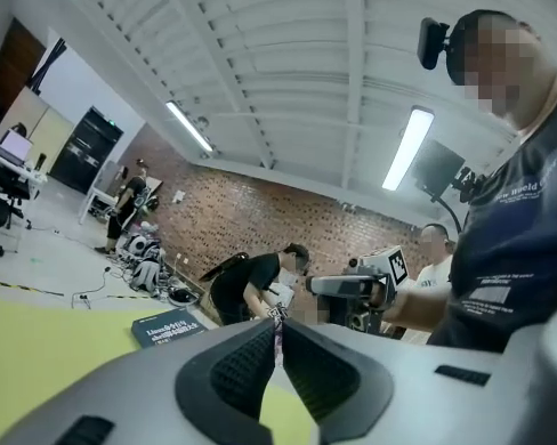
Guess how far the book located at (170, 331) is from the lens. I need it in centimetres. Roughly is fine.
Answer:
I'd say 37 centimetres.
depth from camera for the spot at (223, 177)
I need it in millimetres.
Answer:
It's roughly 3718 millimetres from the lens.
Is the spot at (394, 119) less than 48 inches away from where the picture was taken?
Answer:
no
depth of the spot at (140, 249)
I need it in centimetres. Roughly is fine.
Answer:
Looks like 291 centimetres.
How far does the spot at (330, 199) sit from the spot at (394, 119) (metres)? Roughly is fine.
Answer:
Around 1.58 metres, point to point.
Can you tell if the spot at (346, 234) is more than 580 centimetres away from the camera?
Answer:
no
